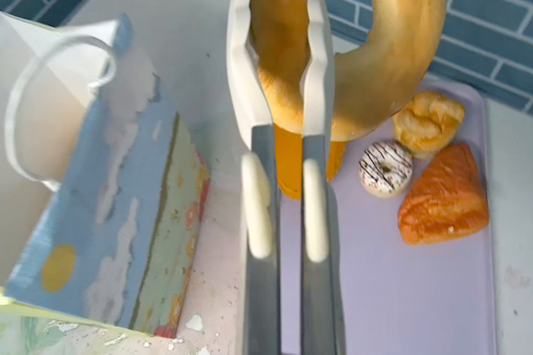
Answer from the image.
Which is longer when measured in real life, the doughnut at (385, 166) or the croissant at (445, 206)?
croissant
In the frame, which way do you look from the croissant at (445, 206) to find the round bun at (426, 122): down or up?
up
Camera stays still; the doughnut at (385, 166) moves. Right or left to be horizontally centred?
left
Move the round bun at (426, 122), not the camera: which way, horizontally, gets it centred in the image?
left
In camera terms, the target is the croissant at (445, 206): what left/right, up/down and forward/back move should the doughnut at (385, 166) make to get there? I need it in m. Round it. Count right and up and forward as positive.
[+0.06, -0.05, -0.03]
